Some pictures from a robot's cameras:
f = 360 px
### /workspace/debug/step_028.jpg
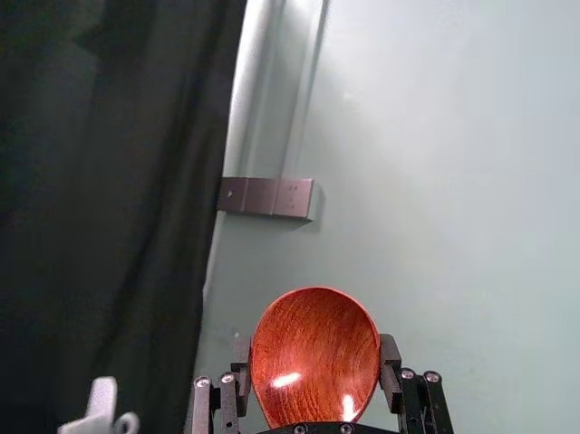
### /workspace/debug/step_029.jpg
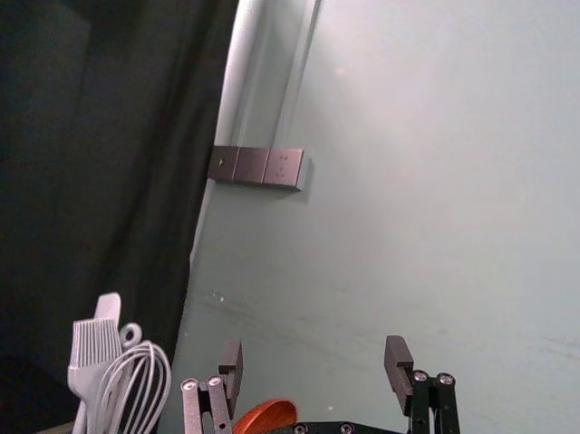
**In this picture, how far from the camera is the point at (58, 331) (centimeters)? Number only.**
74

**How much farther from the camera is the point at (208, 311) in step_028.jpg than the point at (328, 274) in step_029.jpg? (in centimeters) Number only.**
15

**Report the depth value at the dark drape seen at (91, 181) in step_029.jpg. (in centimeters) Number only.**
74

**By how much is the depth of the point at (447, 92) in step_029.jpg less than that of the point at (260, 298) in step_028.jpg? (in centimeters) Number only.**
14

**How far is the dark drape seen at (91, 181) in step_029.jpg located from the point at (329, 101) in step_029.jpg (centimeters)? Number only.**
55

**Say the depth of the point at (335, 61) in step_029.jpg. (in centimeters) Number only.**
82

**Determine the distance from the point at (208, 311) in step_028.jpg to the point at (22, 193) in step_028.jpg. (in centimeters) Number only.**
48

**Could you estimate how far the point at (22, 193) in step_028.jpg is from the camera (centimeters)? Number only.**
65

